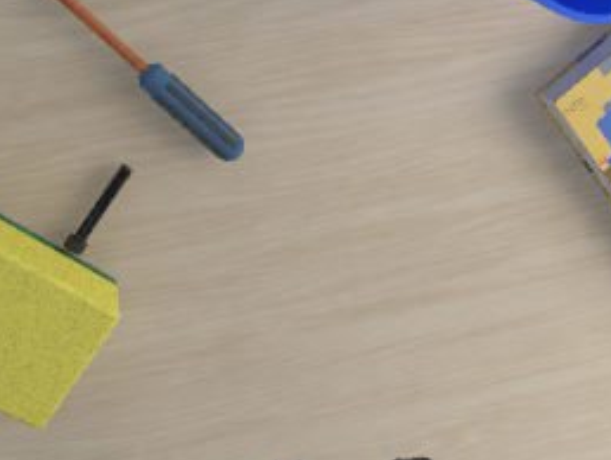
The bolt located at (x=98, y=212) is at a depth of 38.1 centimetres.
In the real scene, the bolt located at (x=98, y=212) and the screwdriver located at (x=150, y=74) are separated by 6.5 centimetres, point to point.
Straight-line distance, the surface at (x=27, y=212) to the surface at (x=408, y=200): 17.3 centimetres.
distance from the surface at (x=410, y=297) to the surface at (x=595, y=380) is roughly 11.8 centimetres
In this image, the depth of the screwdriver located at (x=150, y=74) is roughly 36.1 centimetres.
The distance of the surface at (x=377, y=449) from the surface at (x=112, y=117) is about 21.9 centimetres.
